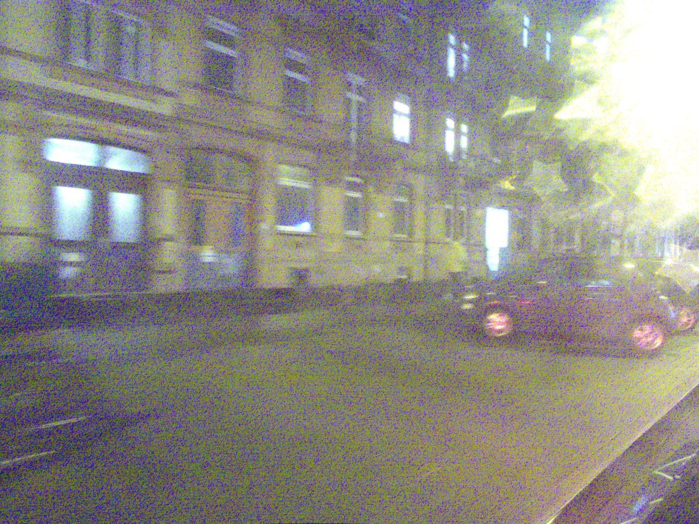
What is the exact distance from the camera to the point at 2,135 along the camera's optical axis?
8.58m

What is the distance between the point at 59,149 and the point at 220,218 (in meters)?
5.76

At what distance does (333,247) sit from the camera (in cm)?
1525

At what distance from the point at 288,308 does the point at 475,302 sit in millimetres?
3945

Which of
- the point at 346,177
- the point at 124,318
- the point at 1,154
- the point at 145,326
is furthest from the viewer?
the point at 346,177

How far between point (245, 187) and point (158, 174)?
3.19m

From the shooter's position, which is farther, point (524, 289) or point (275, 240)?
point (275, 240)

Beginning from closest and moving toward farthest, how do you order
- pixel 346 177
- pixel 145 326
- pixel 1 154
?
pixel 145 326
pixel 1 154
pixel 346 177

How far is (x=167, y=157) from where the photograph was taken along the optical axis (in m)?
10.9

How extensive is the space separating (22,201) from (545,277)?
10508mm

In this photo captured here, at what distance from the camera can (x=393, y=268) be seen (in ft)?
56.7

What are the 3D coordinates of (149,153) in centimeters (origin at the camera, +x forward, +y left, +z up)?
(1097, 524, 274)

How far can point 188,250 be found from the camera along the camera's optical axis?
11827 millimetres

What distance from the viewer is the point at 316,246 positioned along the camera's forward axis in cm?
1469

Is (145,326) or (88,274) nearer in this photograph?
(145,326)

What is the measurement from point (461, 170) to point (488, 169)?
7.19 feet

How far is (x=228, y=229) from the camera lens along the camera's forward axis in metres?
12.7

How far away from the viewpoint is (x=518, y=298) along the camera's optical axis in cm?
775

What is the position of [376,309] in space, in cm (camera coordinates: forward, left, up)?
(1003, -60, -105)

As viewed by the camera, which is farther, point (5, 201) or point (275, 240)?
point (275, 240)

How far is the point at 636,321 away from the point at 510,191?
17026mm

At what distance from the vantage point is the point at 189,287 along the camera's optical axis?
11901 mm

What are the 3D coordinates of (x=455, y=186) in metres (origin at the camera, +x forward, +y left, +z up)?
(18.99, -4.50, 3.12)
